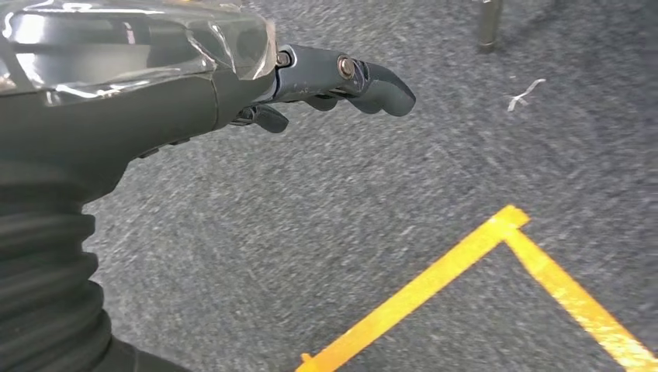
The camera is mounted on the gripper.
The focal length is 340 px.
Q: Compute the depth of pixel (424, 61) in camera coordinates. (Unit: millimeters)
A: 630 millimeters
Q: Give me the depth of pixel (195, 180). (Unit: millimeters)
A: 729 millimeters
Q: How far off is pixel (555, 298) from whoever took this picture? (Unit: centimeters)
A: 51.4 centimeters
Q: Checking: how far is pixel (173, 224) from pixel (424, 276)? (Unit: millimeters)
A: 532 millimeters
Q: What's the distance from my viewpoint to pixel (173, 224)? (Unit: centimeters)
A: 72.8 centimeters
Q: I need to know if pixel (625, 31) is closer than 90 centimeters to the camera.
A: yes
